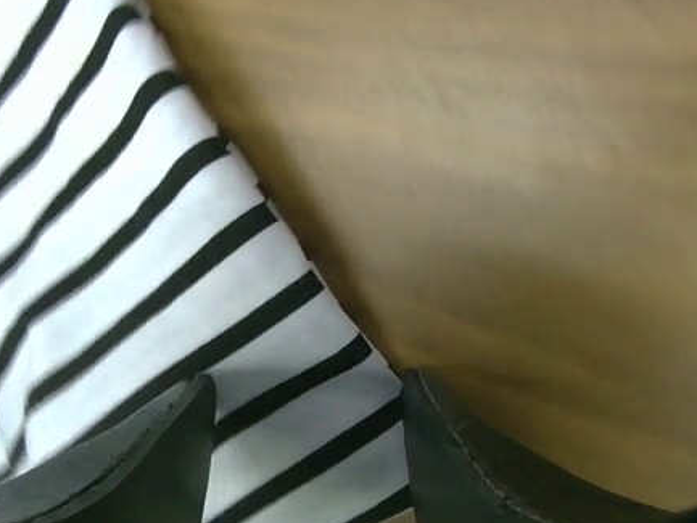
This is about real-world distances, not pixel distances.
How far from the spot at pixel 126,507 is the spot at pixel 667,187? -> 11 cm
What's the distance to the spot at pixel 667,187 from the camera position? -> 12 cm
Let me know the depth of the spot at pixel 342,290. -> 15 cm
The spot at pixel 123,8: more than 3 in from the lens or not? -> Yes
